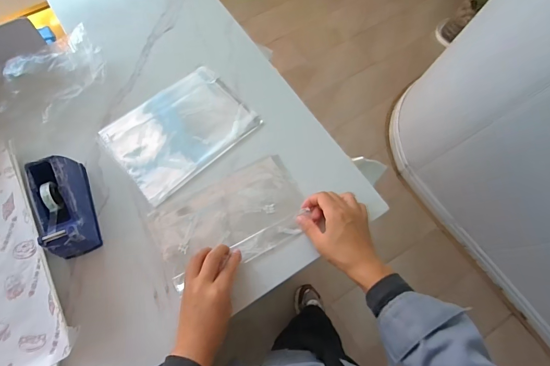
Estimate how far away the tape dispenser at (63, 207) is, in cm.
45.8
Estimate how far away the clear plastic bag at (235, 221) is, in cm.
49.6
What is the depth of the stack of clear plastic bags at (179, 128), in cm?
55.5
